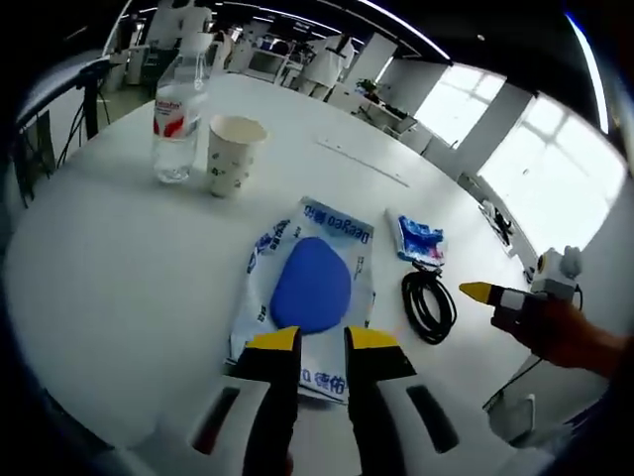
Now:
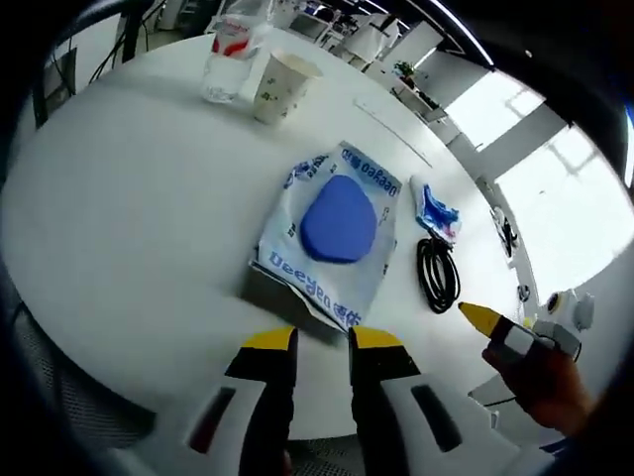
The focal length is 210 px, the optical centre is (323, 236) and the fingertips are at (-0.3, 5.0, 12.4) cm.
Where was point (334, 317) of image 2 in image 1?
[316, 388]
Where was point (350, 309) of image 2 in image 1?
[333, 375]
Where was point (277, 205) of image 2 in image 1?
[243, 295]
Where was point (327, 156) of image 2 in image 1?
[288, 220]
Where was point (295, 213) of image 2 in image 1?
[263, 294]
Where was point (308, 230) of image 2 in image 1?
[279, 310]
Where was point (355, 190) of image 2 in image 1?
[323, 250]
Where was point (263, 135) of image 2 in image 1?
[221, 210]
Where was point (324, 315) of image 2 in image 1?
[306, 389]
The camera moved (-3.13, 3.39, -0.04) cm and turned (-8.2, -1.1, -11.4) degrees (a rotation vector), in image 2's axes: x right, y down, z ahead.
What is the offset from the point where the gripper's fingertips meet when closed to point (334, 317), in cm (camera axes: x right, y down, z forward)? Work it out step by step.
Same point in image 1: (316, 388)
Lens distortion: too large to triangulate
Depth ≈ 14.1 cm
Right of the camera ≈ 0.8 cm
Down from the camera ≈ 5.7 cm
From the fingertips = (right, down, depth) - fingertips = (0.8, 5.7, 14.1) - (-0.3, 5.0, 12.4) = (1.1, 0.7, 1.7) cm
Between the fingers? no
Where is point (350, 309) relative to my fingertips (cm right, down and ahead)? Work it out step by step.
Same point in image 1: (333, 375)
Lens distortion: too large to triangulate
Depth ≈ 16.3 cm
Right of the camera ≈ 2.2 cm
Down from the camera ≈ 6.0 cm
From the fingertips = (right, down, depth) - fingertips = (2.2, 6.0, 16.3) - (-0.3, 5.0, 12.4) = (2.5, 1.0, 3.9) cm
Between the fingers? no
